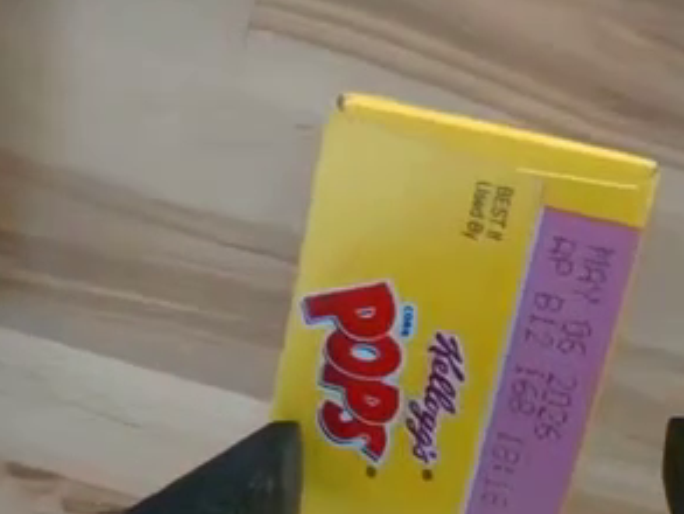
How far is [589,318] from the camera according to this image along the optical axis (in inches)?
3.78

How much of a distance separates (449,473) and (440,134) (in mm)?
46

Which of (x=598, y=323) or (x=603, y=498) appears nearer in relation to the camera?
(x=598, y=323)

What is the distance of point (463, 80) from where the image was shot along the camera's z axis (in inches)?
8.33

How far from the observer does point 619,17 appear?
0.203m

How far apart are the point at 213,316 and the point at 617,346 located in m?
0.121

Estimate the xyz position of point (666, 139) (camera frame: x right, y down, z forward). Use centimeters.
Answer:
(9.0, -3.3, 20.6)

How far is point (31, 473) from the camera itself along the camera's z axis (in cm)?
25.3

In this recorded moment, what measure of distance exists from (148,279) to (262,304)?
35 mm

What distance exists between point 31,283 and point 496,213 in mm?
184

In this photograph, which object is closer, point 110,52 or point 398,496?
point 398,496

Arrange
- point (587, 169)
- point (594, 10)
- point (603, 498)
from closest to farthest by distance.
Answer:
1. point (587, 169)
2. point (594, 10)
3. point (603, 498)

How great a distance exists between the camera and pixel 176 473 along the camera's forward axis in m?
0.246

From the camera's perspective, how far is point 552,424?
3.89 inches

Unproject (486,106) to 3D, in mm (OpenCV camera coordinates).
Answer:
(41, -41, 212)

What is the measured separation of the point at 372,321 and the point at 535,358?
23 mm

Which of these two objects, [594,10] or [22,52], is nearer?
[594,10]

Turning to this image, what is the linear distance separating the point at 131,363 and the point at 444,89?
12.6 cm

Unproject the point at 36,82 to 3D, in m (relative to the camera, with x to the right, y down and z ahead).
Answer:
(-0.086, -0.049, 0.231)

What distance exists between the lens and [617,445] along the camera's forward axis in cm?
22.1

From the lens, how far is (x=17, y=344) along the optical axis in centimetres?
24.6

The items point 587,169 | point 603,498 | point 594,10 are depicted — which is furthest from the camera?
point 603,498

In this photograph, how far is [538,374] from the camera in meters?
0.099
